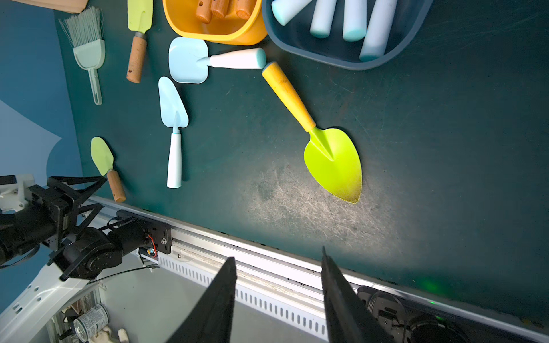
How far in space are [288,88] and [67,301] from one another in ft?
1.904

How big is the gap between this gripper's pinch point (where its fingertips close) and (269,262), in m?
0.287

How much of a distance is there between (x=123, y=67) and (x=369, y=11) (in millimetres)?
497

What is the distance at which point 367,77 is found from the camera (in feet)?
0.814

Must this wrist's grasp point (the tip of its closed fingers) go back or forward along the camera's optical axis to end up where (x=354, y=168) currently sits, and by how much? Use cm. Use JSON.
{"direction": "forward", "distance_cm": 17.1}

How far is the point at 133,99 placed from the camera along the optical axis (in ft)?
1.432

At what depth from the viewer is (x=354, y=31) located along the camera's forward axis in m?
0.219

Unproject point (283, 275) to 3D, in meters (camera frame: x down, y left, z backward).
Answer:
(0.189, -0.017, -0.347)

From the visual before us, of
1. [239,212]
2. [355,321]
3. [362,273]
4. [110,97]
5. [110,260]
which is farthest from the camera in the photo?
[110,97]

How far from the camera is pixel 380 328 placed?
0.060 m

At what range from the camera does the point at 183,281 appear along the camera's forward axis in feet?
1.531

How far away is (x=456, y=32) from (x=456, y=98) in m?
0.065

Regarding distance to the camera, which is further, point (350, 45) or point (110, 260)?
point (110, 260)

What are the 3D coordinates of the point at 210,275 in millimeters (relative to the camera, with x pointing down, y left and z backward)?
(231, 139, -421)

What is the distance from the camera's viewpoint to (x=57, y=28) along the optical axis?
1.673 feet

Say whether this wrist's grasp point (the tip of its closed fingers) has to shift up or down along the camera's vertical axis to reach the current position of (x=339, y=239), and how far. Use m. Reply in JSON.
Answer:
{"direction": "down", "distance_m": 0.060}

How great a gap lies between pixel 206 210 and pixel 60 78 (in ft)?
1.825

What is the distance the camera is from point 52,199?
0.315 meters

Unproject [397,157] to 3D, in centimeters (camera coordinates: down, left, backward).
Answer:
(-0.6, -16.0, -24.9)

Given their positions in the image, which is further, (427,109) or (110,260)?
(110,260)

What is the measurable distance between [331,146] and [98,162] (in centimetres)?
61.7

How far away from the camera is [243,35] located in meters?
0.240

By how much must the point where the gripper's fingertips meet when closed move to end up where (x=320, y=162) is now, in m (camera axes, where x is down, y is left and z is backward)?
(-0.051, -0.064, -0.192)

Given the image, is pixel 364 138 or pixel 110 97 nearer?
pixel 364 138

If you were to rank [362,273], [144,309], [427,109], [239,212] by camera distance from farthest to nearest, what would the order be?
1. [144,309]
2. [239,212]
3. [362,273]
4. [427,109]

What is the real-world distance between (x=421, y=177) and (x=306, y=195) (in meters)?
0.152

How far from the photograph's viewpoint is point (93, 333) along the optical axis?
62.7cm
